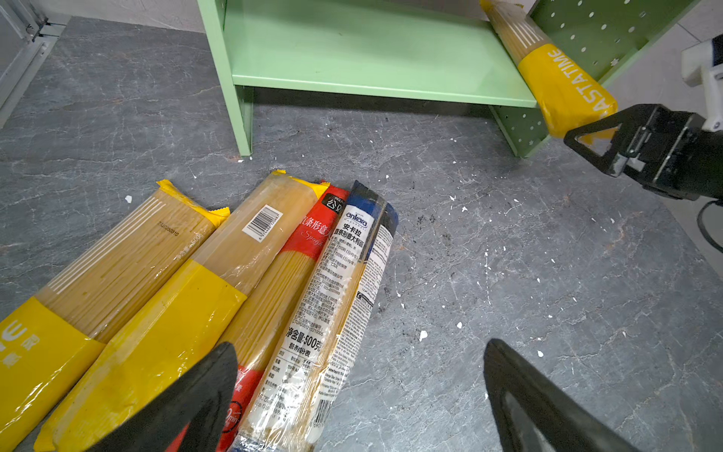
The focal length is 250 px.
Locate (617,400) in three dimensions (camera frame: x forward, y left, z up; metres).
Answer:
(0.318, -0.321, -0.220)

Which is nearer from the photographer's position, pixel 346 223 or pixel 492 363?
pixel 492 363

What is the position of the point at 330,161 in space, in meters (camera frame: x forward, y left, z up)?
(0.390, 0.047, 0.077)

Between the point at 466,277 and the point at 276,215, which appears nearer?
the point at 276,215

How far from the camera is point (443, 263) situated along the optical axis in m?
0.352

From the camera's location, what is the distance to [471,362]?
29.9 centimetres

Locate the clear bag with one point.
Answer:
(340,293)

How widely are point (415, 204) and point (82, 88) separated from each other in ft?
1.628

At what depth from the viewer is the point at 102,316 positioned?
223 millimetres

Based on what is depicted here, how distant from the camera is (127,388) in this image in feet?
0.657

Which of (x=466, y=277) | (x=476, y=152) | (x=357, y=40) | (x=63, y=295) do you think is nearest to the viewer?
(x=63, y=295)

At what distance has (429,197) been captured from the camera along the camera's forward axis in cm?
40.0

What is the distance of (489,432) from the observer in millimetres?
271

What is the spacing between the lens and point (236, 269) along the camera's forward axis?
0.251m

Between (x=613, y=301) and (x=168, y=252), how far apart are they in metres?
0.605

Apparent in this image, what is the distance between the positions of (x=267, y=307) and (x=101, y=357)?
0.424ft

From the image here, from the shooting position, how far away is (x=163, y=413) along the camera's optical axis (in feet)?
0.217

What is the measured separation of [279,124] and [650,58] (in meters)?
0.862
